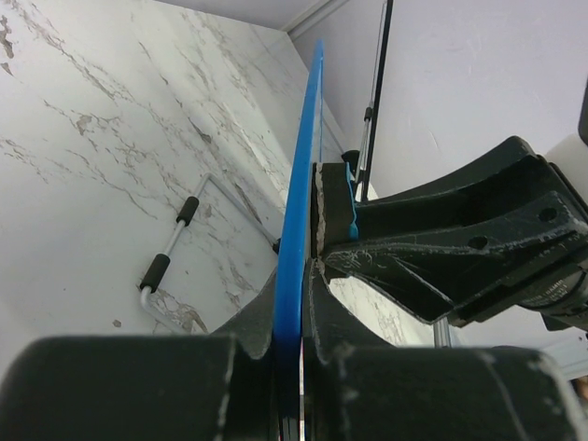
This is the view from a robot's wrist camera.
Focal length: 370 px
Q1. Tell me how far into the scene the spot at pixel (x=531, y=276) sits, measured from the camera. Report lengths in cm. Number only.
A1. 18.8

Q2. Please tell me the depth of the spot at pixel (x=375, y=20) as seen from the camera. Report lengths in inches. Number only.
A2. 29.5

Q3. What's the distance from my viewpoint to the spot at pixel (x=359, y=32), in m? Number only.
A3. 0.769

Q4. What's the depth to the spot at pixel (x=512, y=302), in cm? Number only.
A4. 20.1

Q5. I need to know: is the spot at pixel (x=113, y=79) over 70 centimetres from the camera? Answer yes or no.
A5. No.

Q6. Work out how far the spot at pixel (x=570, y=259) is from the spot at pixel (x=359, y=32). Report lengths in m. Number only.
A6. 0.726

